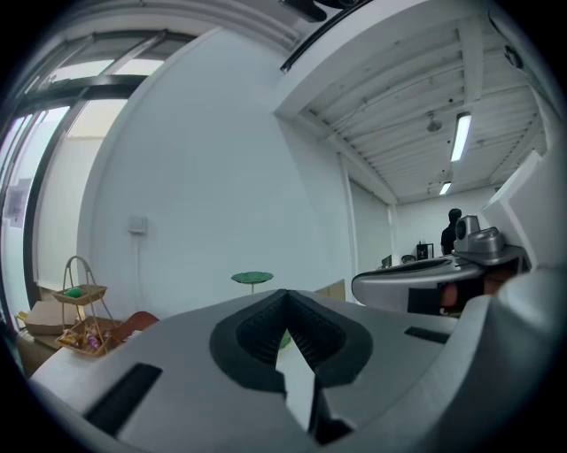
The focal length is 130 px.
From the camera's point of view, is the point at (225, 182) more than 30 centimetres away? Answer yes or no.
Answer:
Yes
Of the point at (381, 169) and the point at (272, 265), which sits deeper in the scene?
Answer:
The point at (381, 169) is deeper.
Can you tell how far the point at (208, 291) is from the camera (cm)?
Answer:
I'd estimate 61.4 centimetres.
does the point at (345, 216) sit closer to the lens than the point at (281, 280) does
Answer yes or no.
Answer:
No
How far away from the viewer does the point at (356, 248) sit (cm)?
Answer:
160.2 centimetres from the camera.
